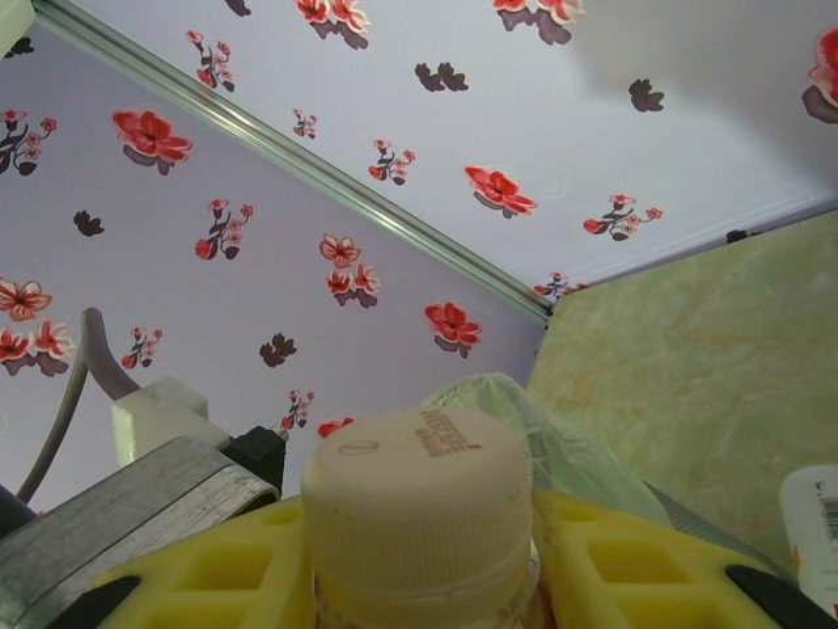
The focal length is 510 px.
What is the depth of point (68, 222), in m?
0.728
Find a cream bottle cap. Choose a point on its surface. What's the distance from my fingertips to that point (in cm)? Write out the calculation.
Where the fingertips would meet: pixel (432, 515), depth ≈ 9.3 cm
Cream bottle cap: pixel (419, 490), depth ≈ 6.5 cm
Ahead = object depth − fingertip depth = 6.5 − 9.3 = -2.8 cm
Right of the fingertips ≈ -0.2 cm
Down from the fingertips ≈ -1.4 cm
Straight-line distance = √(ahead² + right² + down²) = √((-2.8)² + (-0.2)² + (-1.4)²) = 3.1 cm
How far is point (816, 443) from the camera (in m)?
0.421
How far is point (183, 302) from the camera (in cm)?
76.8
